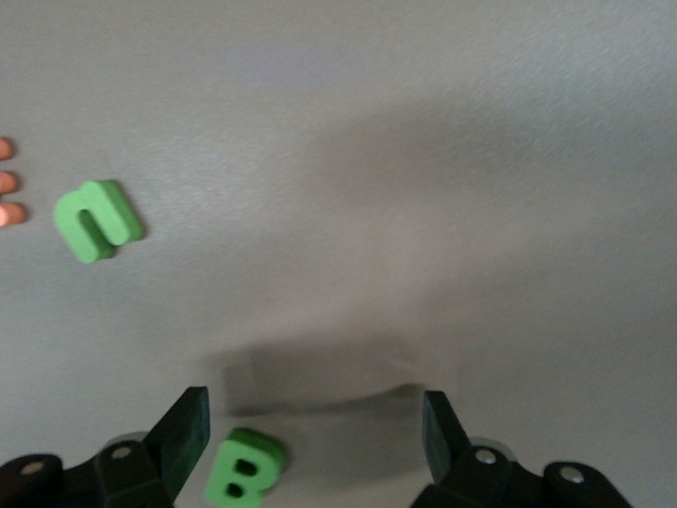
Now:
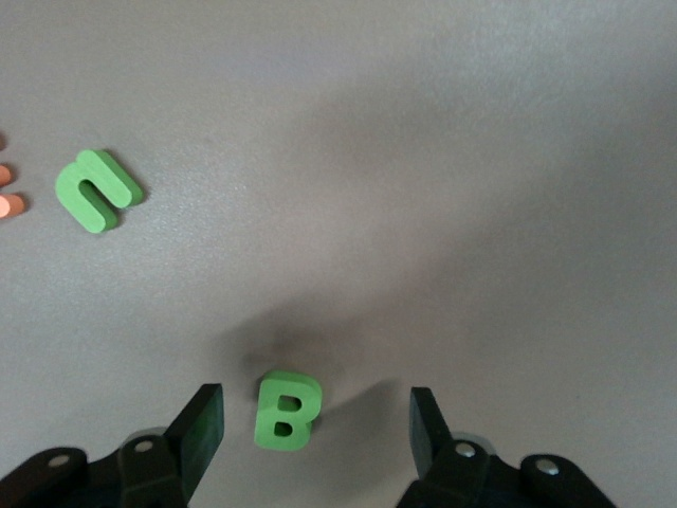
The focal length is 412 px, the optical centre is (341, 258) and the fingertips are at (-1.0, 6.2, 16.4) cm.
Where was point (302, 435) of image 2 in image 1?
[252, 501]
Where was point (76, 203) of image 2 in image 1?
[72, 230]
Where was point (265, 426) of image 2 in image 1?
[217, 484]
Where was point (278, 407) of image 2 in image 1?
[234, 470]
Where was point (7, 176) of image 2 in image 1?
[11, 184]
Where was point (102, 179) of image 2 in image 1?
[102, 213]
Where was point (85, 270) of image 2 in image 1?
[70, 295]
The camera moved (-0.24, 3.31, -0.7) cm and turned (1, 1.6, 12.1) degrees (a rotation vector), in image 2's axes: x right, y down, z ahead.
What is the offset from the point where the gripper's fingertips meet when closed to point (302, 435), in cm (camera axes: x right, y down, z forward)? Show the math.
Match in image 1: (252, 501)
Lens distortion: small
Corrected for the turn = (252, 501) rotated by (-1, -1.6, -12.1) degrees = (294, 527)
Disparity in y = 527 - 435 = 92 px
Pixels from centre = 527 - 258 = 269 px
Depth = (focal length · move down - pixels from centre · move ahead) / disparity = (412 · 3.31 - 269 · (-0.7)) / 92 = (1363.72 - (-188.3)) / 92 = 1552.02 / 92 = 16.9 cm
Right of the camera = (x - centre x) · depth / focal length = (302 - 341) · 16.9 / 412 = -1.6 cm
Down from the camera = (y - centre y) · depth / focal length = (435 - 258) · 16.9 / 412 = 7.3 cm
From the fingertips = (right, down, depth) - fingertips = (-1.6, 7.3, 16.9) - (-1.0, 6.2, 16.4) = (-0.6, 1.1, 0.5) cm
Between the fingers? maybe
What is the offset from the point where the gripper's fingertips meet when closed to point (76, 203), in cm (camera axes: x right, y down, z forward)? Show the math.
Match in image 1: (72, 230)
Lens distortion: small
Corrected for the turn = (72, 230) rotated by (-1, -1.6, -12.1) degrees = (56, 296)
Disparity in y = 296 - 203 = 93 px
Pixels from centre = 296 - 258 = 38 px
Depth = (focal length · move down - pixels from centre · move ahead) / disparity = (412 · 3.31 - 38 · (-0.7)) / 93 = (1363.72 - (-26.6)) / 93 = 1390.32 / 93 = 14.9 cm
Right of the camera = (x - centre x) · depth / focal length = (76 - 341) · 14.9 / 412 = -9.6 cm
Down from the camera = (y - centre y) · depth / focal length = (203 - 258) · 14.9 / 412 = -2.0 cm
From the fingertips = (right, down, depth) - fingertips = (-9.6, -2.0, 14.9) - (-1.0, 6.2, 16.4) = (-8.6, -8.2, -1.5) cm
Between the fingers? no
